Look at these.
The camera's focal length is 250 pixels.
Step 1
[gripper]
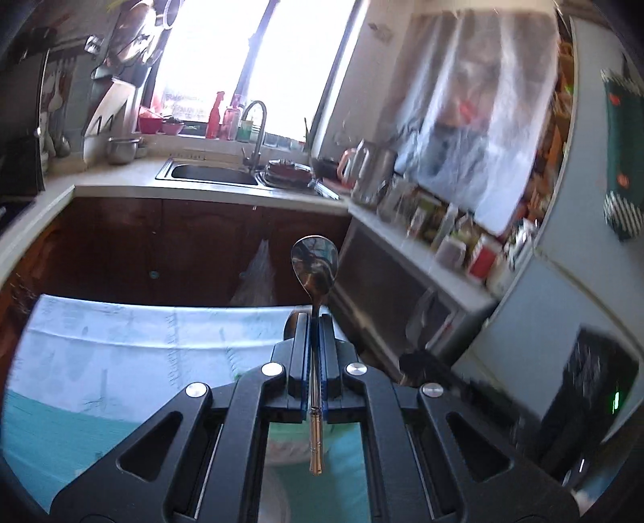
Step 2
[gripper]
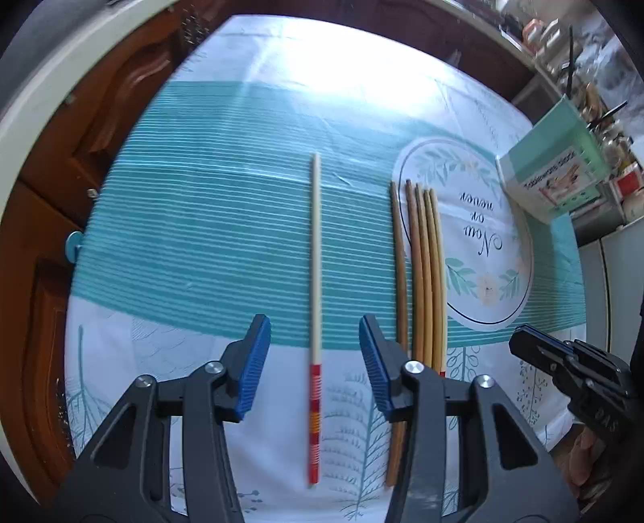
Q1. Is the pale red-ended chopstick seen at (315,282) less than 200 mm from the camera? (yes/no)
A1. yes

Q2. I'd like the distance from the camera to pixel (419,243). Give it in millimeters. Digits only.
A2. 186

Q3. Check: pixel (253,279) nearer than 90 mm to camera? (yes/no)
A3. no

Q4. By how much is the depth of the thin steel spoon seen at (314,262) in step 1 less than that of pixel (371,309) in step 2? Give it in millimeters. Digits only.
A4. 29

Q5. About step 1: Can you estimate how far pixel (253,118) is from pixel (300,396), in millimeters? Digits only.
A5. 1337

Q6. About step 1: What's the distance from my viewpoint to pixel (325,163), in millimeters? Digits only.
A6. 1275

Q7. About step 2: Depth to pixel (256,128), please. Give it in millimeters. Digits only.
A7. 190

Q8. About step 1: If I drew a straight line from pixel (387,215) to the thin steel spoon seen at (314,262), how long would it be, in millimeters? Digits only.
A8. 923

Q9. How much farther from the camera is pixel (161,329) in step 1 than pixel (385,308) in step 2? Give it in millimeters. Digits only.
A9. 187

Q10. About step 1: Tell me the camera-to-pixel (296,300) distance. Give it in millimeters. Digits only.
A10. 1133

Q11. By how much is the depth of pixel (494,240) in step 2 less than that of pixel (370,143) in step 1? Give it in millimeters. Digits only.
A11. 779

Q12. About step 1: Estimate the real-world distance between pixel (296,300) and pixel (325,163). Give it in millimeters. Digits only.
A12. 735

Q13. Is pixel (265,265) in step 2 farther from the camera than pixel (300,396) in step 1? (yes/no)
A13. yes

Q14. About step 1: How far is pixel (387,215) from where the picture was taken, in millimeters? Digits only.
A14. 994

